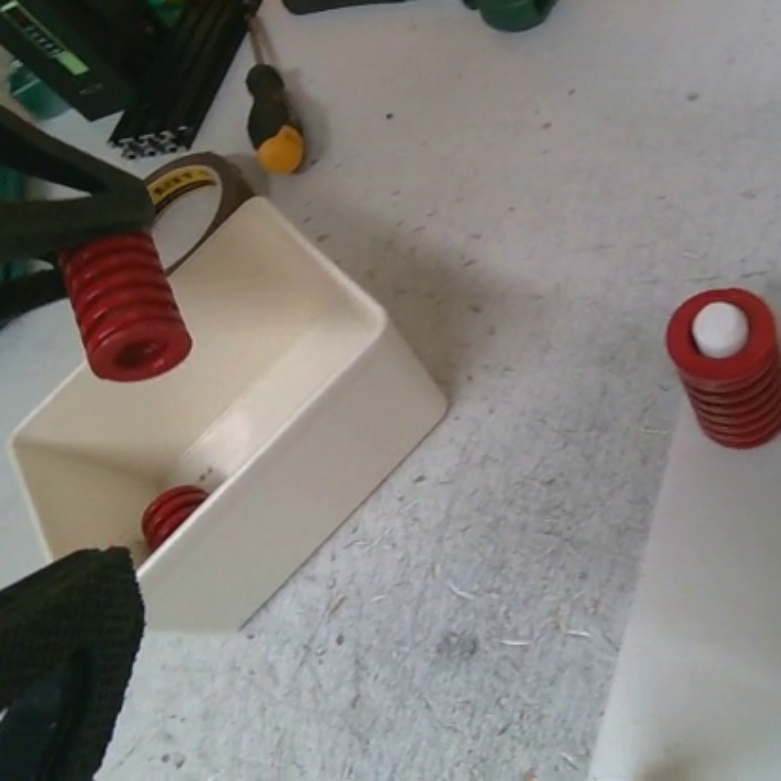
I need to know whether the large red coil spring @ x=736, y=393 is less than 4 inches from the hand's fingertips. Answer yes or no.
no
How far forward, along the gripper's axis, is the screwdriver @ x=273, y=126 from the tips of the jaws, in inches?
approximately 13.7 inches
From this vantage point, how far off is the white base plate @ x=736, y=685, in inches?
approximately 8.2 inches
Along the gripper's forward direction, how far do the fingertips have left to the tape roll @ x=198, y=173, in inches?
approximately 14.3 inches
Shift the hand to face the white base plate @ x=736, y=685: how much over and up or down, in inches?
right 2.9 inches; down 4.5 inches
